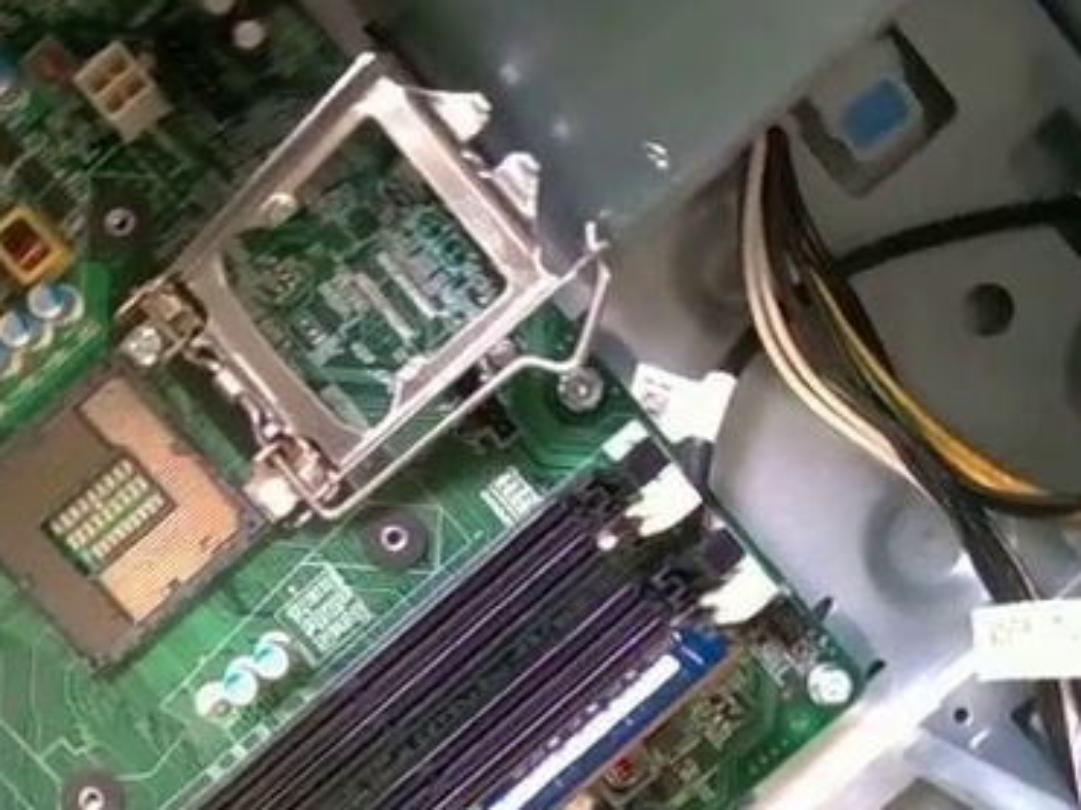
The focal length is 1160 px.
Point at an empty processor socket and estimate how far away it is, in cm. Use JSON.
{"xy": [106, 502], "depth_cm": 21.0}
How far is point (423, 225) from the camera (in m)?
0.206
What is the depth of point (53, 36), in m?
0.197
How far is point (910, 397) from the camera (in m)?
0.213
